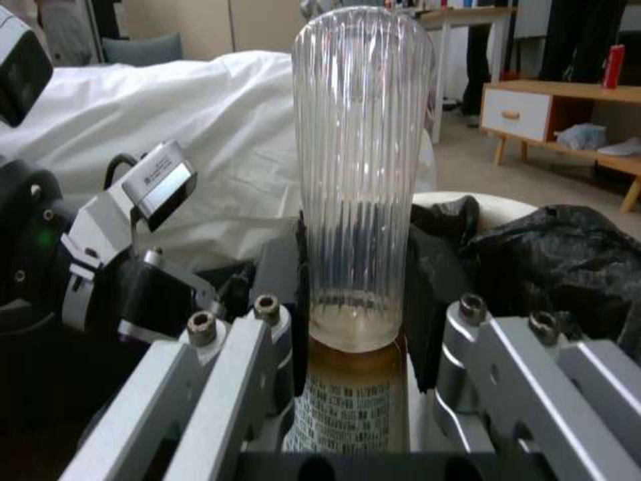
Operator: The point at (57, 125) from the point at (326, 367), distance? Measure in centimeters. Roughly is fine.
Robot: Around 45 cm
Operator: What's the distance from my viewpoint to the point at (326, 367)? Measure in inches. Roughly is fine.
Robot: Around 4 in
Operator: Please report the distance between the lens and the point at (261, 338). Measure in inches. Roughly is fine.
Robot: Around 3 in
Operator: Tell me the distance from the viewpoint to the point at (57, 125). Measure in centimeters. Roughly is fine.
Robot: Around 39 cm
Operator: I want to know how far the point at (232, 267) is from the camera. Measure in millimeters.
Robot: Around 506 mm
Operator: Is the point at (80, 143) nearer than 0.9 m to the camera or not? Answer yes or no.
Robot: Yes
